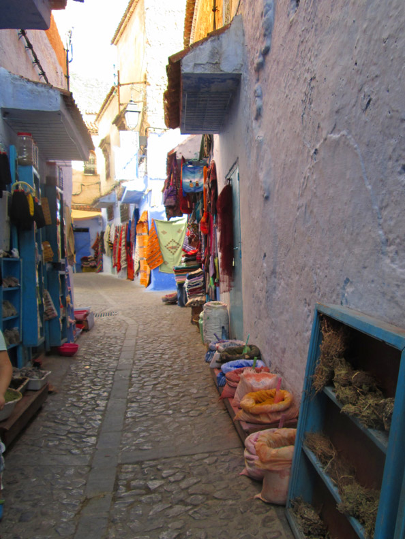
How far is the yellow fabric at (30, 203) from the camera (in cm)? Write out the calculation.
Opposite edges: (28, 193), (32, 216)
True size ≈ 29.7 cm
Size in the image = √((32 - 28)² + (216 - 193)²) = 23 px
Focal length ≈ 400 px
Distance from the camera = focal length × true size / size in the image = 400 × 29.7 / 23 = 516.5 cm
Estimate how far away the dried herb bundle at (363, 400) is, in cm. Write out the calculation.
Opposite edges: (332, 378), (392, 415)
True size ≈ 31.9 cm
Size in the image = √((392 - 332)² + (415 - 378)²) = 70 px
Distance from the camera = focal length × true size / size in the image = 400 × 31.9 / 70 = 182.3 cm
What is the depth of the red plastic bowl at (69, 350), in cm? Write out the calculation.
Opposite edges: (57, 349), (78, 349)
True size ≈ 33.8 cm
Size in the image = 78 - 57 = 21 px
Distance from the camera = focal length × true size / size in the image = 400 × 33.8 / 21 = 643.8 cm
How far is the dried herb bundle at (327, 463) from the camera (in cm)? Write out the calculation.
Opposite edges: (309, 432), (348, 484)
True size ≈ 34.4 cm
Size in the image = √((348 - 309)² + (484 - 432)²) = 65 px
Distance from the camera = focal length × true size / size in the image = 400 × 34.4 / 65 = 211.7 cm
